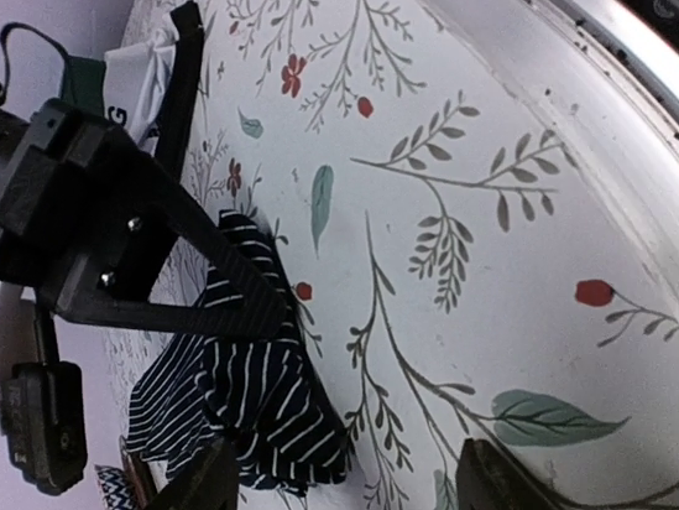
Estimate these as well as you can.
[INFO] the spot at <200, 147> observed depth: 24cm
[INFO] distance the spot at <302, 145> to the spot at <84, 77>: 46cm
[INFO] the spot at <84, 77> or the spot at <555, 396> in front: the spot at <555, 396>
